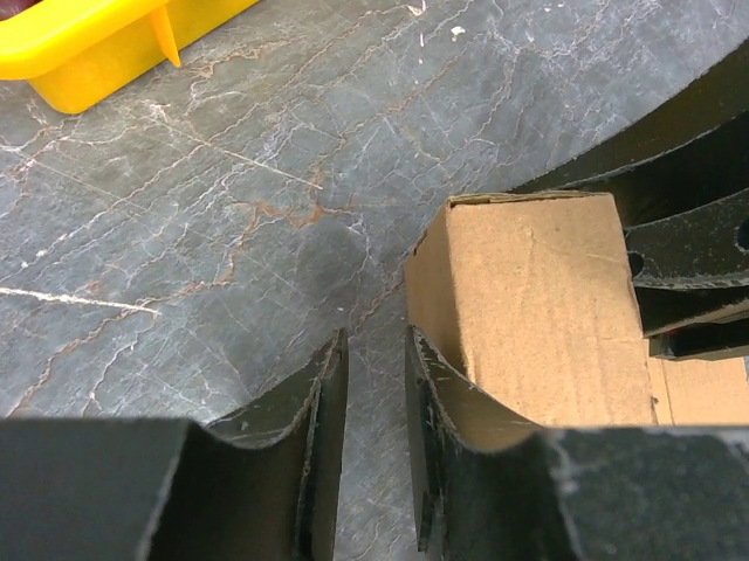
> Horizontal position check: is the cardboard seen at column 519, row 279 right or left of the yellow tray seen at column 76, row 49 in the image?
right
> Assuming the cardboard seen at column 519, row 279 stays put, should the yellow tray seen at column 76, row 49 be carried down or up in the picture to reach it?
down
